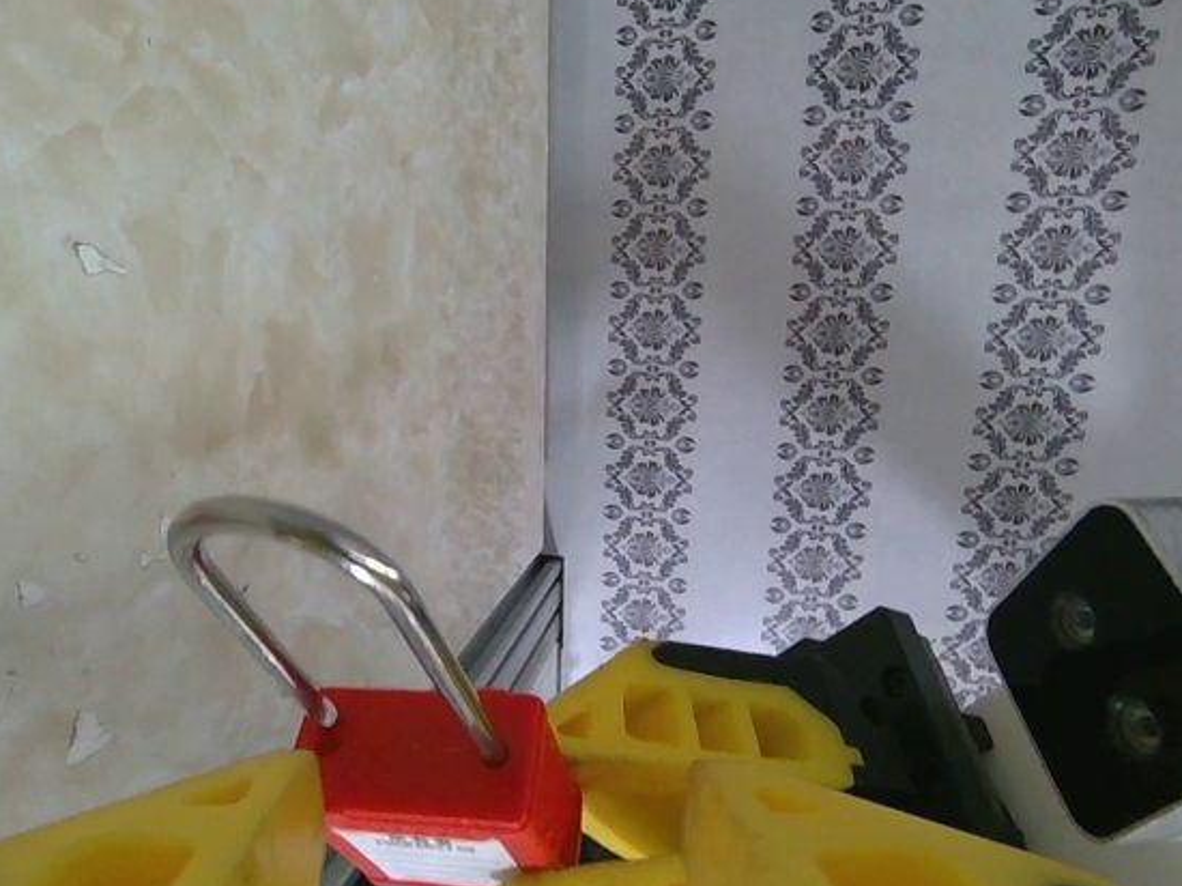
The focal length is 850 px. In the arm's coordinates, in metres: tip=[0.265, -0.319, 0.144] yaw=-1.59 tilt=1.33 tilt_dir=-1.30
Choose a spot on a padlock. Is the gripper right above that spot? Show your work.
Padlock: pixel (448, 781)
Where the gripper would land: left of the picture
Offset right in the picture ≈ 0.022 m
Offset up in the picture ≈ -0.012 m
Picture right, in the arm's axes = (cos(yaw), sin(yaw)) = (cos(-1.59), sin(-1.59)) = (-0.019, -1.000)
Picture up, in the arm's axes = (-sin(yaw), cos(yaw)) = (1.000, -0.019)
Move = offset right × picture right + offset up × picture up = 0.022 × (-0.019, -1.000) + (-0.012) × (1.000, -0.019) = (-0.012, -0.022) m
Goal = tip + move = (0.265, -0.319) + (-0.012, -0.022) = (0.253, -0.341) m
Length of the move = √((-0.012)² + (-0.022)²) = 0.025 m
Lined up (within 0.02 m)? 0.025 ≥ 0.02, so no
